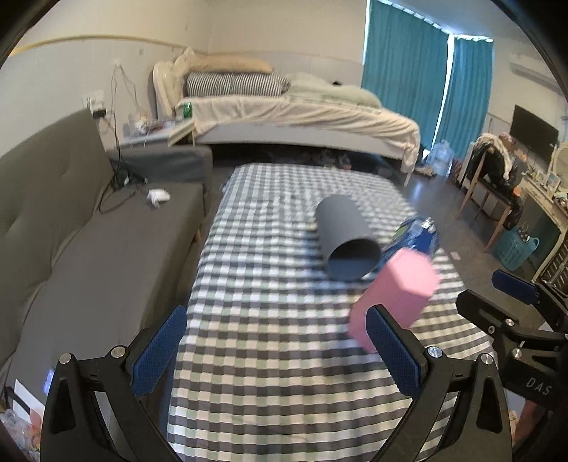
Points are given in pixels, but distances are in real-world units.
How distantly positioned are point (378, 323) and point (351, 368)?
0.119 meters

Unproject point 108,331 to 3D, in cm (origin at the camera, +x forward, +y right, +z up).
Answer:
(36.4, -38.8, -20.0)

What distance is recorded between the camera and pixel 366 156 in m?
1.973

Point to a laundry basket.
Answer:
(514, 249)

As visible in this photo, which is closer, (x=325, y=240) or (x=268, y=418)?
(x=268, y=418)

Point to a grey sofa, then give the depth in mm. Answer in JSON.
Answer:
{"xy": [88, 231], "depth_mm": 595}

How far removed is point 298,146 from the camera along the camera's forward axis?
1.850 metres

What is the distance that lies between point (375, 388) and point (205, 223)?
42.85 inches

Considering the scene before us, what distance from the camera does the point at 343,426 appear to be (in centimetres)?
13.4

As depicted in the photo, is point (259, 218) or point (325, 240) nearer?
point (325, 240)

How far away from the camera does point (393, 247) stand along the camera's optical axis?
23.1cm

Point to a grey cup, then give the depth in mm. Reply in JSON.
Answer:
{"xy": [346, 238], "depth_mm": 224}

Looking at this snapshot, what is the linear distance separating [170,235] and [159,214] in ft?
0.412

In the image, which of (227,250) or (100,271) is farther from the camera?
(100,271)

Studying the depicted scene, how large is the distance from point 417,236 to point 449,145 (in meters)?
3.876

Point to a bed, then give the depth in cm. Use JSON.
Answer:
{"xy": [301, 114], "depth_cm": 136.7}

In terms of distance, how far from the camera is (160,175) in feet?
2.785

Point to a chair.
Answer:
(490,171)

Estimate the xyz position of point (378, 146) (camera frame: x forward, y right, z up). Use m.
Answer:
(1.480, 0.822, 0.783)

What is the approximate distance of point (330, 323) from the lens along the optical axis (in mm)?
216

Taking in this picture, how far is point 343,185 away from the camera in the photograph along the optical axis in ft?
1.496

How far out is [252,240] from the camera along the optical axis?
30.5 centimetres
